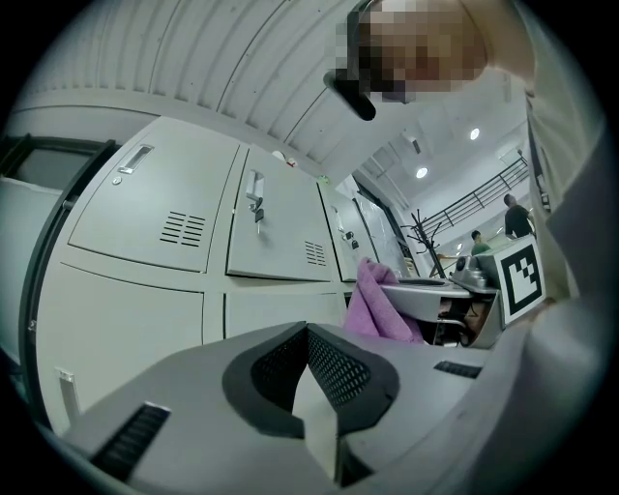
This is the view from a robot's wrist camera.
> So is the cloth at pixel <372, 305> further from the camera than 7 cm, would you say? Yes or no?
yes
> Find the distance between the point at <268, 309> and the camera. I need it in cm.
That's 22.2 cm.
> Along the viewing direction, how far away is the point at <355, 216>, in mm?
Estimated at 654 mm.
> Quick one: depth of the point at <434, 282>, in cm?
Roughly 15.1 cm from the viewpoint.
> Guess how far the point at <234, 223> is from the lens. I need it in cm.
The camera is 24.9 cm from the point at <234, 223>.
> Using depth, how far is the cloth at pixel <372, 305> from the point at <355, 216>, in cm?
Looks like 57.4 cm.
